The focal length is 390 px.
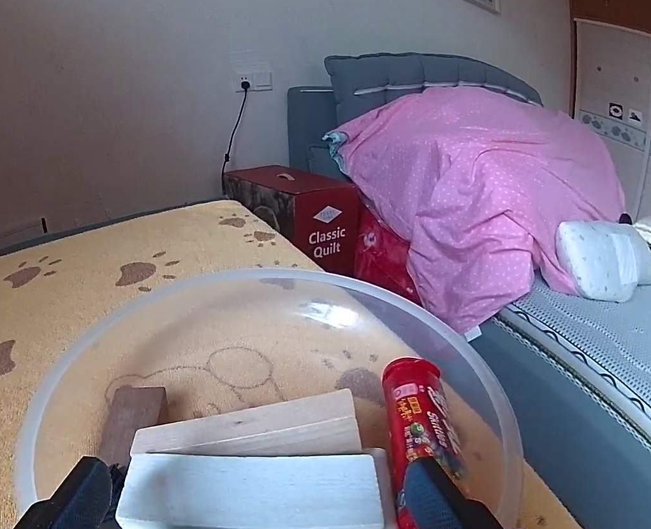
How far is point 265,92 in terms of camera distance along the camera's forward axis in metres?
1.584

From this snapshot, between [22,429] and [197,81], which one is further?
[197,81]

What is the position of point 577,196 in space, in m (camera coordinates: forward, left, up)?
(1.138, -0.861, 0.278)

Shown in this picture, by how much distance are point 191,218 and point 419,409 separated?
1.153 feet

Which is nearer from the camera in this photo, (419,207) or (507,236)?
(507,236)

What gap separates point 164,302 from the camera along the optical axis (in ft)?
0.715

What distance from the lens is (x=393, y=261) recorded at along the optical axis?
1.321 meters

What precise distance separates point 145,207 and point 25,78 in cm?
75.5

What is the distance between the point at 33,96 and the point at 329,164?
46.72 inches

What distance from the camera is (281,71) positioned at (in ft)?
5.192

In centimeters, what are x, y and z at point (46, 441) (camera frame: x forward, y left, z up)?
(12.5, 11.9, -7.2)

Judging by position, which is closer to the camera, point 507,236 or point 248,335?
point 248,335

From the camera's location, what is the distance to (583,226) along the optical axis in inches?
40.26

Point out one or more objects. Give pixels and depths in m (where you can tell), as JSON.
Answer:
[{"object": "clear bowl", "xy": [475, 365]}, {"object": "long white block", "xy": [251, 498], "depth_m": 0.111}]

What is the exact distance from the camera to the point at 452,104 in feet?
4.473

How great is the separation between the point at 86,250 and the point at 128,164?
122.2 cm

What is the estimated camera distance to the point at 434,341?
0.215 metres

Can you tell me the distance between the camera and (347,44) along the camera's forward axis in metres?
1.689
